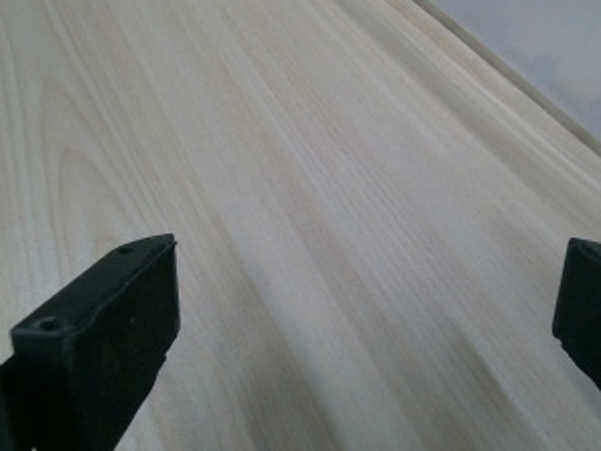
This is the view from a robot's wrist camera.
Operator: Estimate how far from the lens the point at (187, 273) is. In millimetres, please. Roughly is fine.
Robot: Estimated at 140 millimetres.
Operator: Estimate how far from the lens the point at (409, 344) is. In millimetres, please. Roughly is fine.
Robot: Estimated at 124 millimetres.
Operator: Estimate how far from the lens the point at (557, 61) is. In millimetres, please. Roughly is fine.
Robot: Estimated at 142 millimetres.
Operator: Estimate how far from the lens the point at (356, 287) is. In millimetres, please. Roughly is fine.
Robot: Estimated at 134 millimetres.
Operator: Estimate how far from the lens the point at (135, 72) is. In millimetres, please. Roughly is fine.
Robot: Estimated at 188 millimetres.
Operator: Estimate how far from the lens the point at (199, 295) is. In millimetres, please. Roughly is fine.
Robot: Estimated at 136 millimetres.
Operator: depth of the point at (199, 281)
In millimetres, please. Roughly is fine.
Robot: 138 millimetres.
